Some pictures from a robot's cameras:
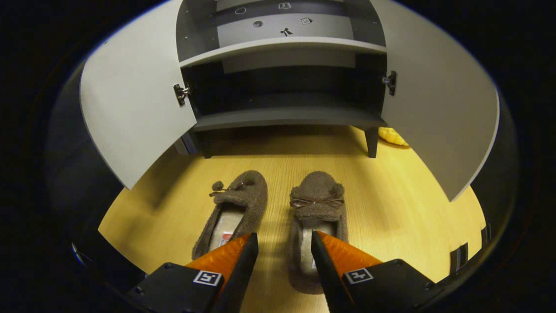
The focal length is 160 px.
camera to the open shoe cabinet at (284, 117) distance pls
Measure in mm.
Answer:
345 mm
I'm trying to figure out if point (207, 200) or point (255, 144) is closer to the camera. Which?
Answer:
point (207, 200)
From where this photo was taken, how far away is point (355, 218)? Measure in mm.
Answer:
240 mm
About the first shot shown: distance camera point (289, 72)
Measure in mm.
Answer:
543 mm
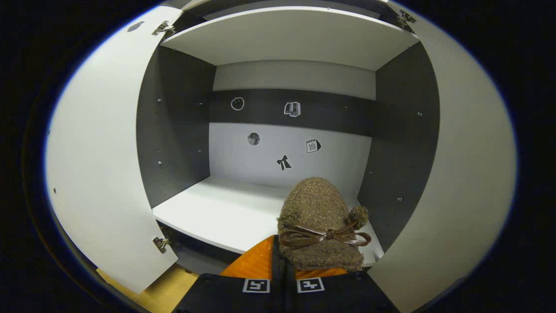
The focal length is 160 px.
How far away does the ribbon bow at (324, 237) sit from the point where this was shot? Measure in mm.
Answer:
100 mm
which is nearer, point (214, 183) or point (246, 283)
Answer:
point (246, 283)
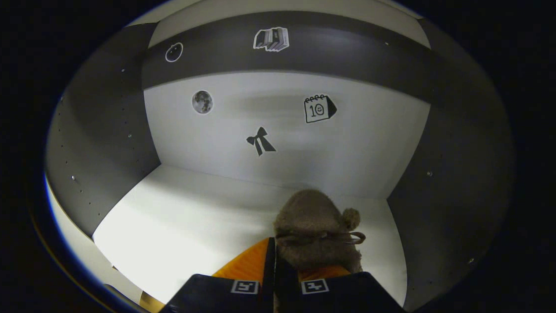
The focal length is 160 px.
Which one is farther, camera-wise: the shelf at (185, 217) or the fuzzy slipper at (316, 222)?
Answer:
the shelf
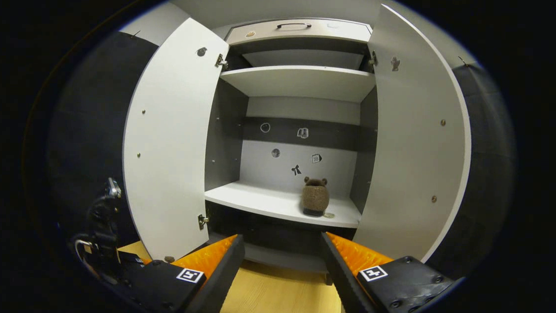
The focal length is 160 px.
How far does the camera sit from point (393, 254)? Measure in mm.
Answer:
148 mm
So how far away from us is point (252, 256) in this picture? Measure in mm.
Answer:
405 mm
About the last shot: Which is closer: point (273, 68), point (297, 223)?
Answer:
point (273, 68)
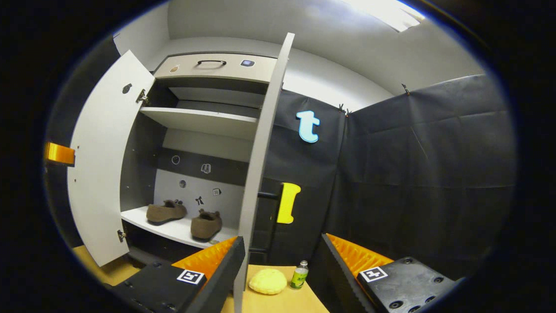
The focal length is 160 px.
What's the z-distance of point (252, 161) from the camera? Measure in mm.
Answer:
177 mm
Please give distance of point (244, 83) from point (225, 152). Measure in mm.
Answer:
366 mm
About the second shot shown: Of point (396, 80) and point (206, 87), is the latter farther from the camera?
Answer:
yes
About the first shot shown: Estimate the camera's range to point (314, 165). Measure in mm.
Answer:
380 mm
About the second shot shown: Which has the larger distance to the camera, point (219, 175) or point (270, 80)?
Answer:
point (219, 175)
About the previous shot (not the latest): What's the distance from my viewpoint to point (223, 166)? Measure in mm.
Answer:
576 mm
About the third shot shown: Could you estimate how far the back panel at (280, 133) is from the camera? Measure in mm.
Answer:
224 mm
